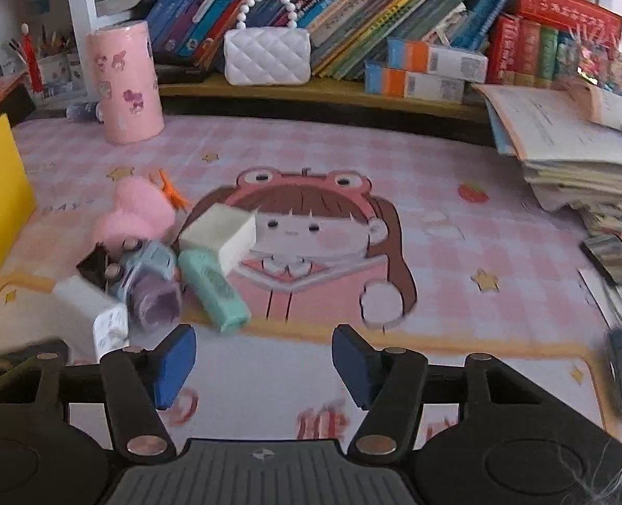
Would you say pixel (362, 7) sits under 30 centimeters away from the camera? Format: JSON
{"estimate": false}
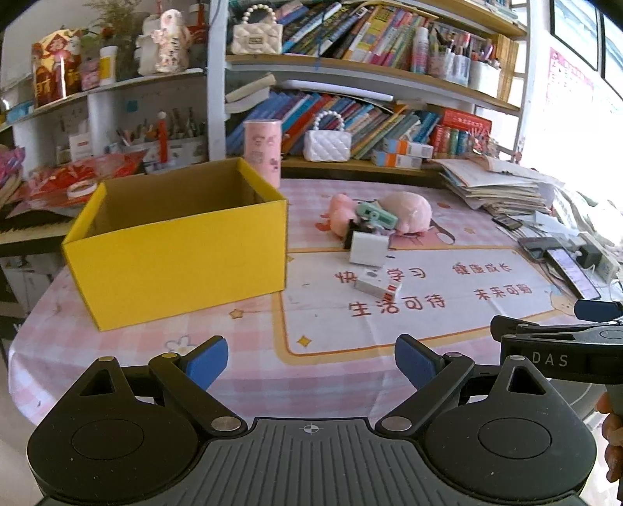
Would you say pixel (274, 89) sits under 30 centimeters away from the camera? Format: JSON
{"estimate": false}
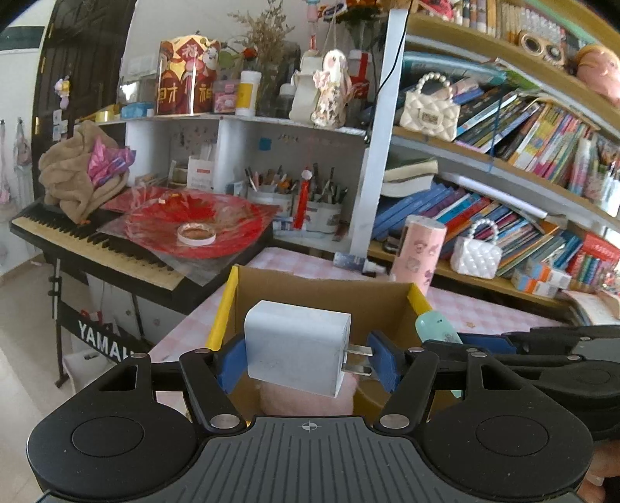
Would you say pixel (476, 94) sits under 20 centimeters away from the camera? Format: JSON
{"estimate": false}
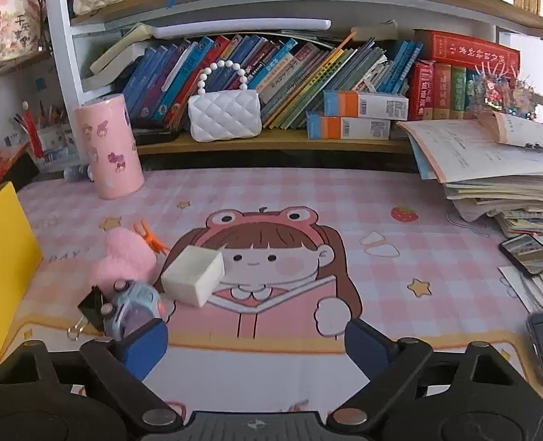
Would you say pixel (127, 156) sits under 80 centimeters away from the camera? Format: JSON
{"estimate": true}
